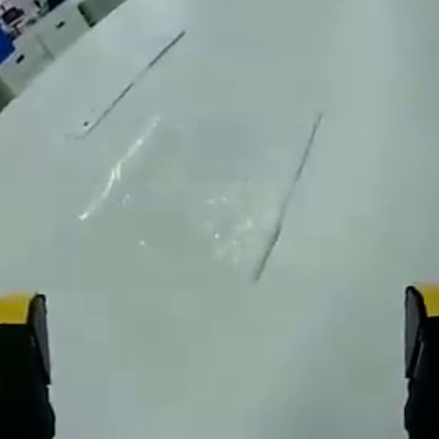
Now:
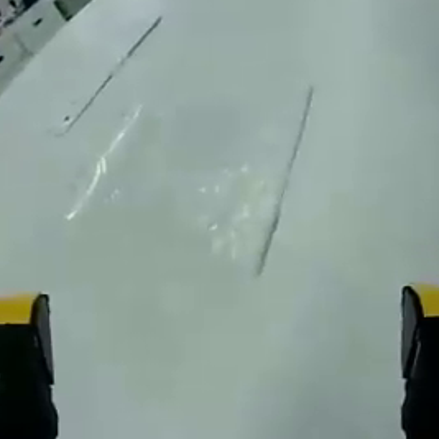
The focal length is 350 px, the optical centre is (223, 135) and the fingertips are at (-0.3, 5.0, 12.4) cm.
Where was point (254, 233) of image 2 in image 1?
[256, 243]
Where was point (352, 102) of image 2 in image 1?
[360, 124]
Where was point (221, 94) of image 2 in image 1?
[236, 110]
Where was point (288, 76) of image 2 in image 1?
[301, 96]
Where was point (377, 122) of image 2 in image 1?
[382, 144]
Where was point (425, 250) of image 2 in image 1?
[422, 262]
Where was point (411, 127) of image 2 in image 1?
[414, 149]
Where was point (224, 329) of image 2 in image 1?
[222, 333]
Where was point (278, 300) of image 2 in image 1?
[276, 307]
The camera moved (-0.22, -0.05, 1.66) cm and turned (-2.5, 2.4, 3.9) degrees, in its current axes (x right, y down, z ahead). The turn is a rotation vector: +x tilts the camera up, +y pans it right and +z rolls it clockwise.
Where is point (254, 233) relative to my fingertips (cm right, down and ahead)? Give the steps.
Match in image 1: (256, 243)
Lens distortion: small
Without the rotation = (256, 243) rotated by (2.5, -2.4, -3.9) degrees = (248, 224)
Disparity in y = 224 − 233 = -9 px, too small to triangulate
Depth ≈ 23.9 cm
Right of the camera ≈ 2.2 cm
Down from the camera ≈ 6.9 cm
From the fingertips = (right, down, depth) − fingertips = (2.2, 6.9, 23.9) − (-0.3, 5.0, 12.4) = (2.5, 1.9, 11.5) cm
Between the fingers? no
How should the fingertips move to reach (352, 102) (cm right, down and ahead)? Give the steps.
Match in image 1: (360, 124)
Lens distortion: too large to triangulate
Depth ≈ 28.1 cm
Right of the camera ≈ 10.9 cm
Down from the camera ≈ -2.8 cm
From the fingertips = (right, down, depth) − fingertips = (10.9, -2.8, 28.1) − (-0.3, 5.0, 12.4) = (11.2, -7.8, 15.7) cm
Between the fingers? no
